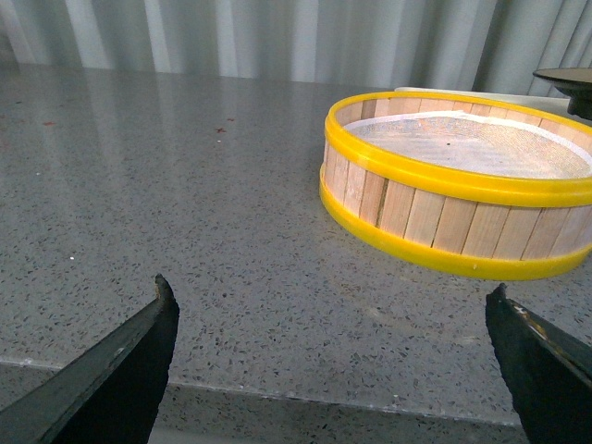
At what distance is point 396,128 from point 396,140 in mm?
22

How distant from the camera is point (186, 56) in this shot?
29.84 inches

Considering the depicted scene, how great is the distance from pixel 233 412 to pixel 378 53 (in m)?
0.721

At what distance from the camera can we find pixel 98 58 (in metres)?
0.766

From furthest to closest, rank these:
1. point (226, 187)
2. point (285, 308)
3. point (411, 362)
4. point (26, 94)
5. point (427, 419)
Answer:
point (26, 94)
point (226, 187)
point (285, 308)
point (411, 362)
point (427, 419)

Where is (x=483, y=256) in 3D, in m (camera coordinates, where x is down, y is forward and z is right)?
(0.018, 0.224, 0.115)

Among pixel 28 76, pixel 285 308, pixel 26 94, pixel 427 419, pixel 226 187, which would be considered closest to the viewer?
pixel 427 419

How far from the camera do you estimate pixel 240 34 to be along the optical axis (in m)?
0.710

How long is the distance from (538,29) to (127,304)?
795mm

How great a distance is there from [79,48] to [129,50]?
0.333 feet

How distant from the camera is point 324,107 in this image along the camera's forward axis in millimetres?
602

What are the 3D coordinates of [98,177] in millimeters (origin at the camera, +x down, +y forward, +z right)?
(-46, 334, -180)

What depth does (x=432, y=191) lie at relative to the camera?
213mm

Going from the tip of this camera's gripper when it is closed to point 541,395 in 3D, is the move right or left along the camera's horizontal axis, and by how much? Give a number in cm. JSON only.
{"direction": "right", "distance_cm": 4.5}

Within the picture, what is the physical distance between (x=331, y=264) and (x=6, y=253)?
20.6 centimetres

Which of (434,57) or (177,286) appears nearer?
(177,286)

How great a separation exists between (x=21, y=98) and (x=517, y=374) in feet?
2.311

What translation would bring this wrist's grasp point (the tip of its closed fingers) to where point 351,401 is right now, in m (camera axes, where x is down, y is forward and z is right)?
(0.053, 0.055, 0.015)

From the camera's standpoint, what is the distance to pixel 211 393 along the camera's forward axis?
0.161 m

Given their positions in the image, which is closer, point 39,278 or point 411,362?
point 411,362

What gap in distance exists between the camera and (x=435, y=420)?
15.4cm

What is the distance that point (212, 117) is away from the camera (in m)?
0.512

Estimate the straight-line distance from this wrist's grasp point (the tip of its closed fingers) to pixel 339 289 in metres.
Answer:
0.117

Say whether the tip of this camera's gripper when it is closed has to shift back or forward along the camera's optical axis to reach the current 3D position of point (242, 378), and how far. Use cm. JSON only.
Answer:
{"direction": "forward", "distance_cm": 6.3}

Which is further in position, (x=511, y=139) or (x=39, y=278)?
(x=511, y=139)

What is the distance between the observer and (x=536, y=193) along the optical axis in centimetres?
19.9

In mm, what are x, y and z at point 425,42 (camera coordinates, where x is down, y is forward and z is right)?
(-360, 712, 254)
